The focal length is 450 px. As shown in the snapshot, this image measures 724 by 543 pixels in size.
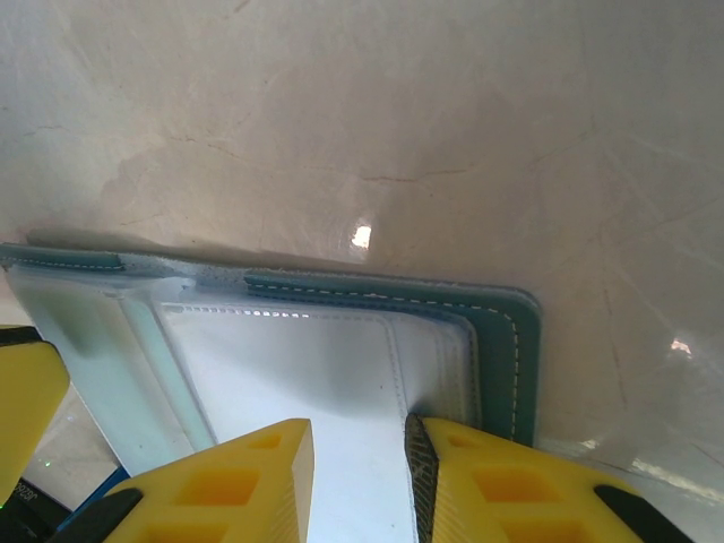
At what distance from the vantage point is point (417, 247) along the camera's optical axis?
2.98 inches

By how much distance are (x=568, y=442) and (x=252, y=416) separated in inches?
2.81

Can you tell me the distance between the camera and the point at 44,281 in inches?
4.79

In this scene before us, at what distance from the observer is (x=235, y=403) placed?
0.361ft

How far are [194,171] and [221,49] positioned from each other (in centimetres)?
2.6

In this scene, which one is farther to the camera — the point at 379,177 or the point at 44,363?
the point at 44,363

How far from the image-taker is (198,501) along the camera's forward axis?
68 millimetres

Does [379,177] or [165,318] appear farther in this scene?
[165,318]

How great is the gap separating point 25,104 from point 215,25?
2.49 inches

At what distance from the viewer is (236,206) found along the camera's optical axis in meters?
0.09

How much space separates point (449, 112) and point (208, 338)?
7.2 centimetres

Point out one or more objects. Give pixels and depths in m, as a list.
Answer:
- card holder (498, 341): 0.074 m

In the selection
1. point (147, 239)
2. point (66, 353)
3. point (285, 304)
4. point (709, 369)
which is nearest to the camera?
point (709, 369)

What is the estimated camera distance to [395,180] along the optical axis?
71 millimetres

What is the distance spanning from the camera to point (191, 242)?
102mm

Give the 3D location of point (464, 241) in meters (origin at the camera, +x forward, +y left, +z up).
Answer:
(0.071, -0.017, 0.005)

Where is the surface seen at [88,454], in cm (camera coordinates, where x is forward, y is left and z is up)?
(22.3, 13.6, -9.2)

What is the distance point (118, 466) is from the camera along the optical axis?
0.695ft
